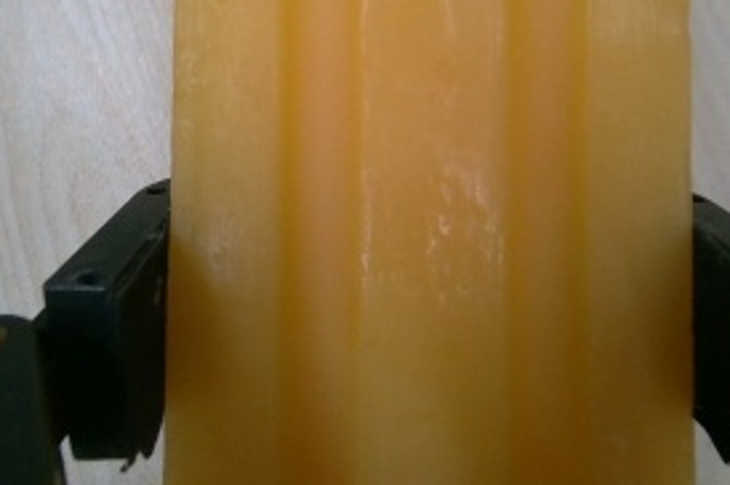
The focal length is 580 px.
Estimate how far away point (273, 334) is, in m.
0.07
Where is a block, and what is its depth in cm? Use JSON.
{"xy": [432, 193], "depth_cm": 7.2}
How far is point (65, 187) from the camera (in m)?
0.13
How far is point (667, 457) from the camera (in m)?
0.07
